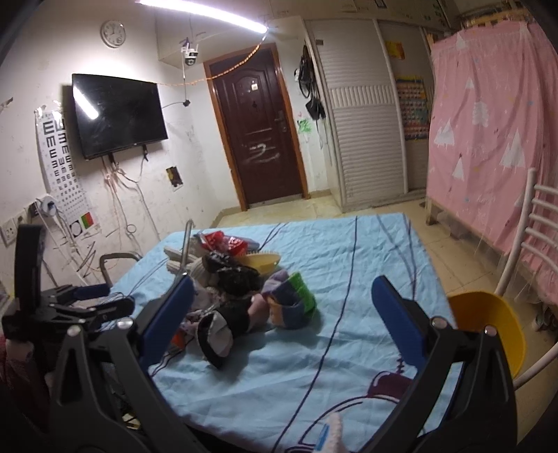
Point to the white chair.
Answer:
(522, 231)

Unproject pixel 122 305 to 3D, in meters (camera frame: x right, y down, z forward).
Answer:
(-0.157, 0.084, 0.154)

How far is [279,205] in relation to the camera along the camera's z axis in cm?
270.2

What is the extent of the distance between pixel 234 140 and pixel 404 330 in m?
2.704

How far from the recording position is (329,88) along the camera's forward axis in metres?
1.643

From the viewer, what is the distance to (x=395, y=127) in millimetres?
1750

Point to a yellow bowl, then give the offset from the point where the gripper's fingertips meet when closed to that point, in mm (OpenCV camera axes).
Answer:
(262, 260), offset (-29, 19, 164)

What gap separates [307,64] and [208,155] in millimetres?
1608

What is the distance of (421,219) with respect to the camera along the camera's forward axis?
5.439 ft

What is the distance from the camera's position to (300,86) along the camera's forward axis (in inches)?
68.54

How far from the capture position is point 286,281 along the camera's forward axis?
215 mm

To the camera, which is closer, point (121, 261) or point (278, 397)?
point (278, 397)

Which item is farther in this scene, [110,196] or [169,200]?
[169,200]

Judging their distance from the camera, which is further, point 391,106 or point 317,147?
point 317,147

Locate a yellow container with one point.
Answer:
[495, 328]

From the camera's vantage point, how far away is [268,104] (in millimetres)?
2299

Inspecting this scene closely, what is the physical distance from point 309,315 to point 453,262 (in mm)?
1430

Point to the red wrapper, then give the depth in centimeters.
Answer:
[227, 240], 29.1 centimeters

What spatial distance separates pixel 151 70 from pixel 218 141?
125.6cm

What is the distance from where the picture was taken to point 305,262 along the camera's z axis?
12.59 inches

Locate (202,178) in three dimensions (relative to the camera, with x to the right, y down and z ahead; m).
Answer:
(-0.956, -0.491, 2.427)
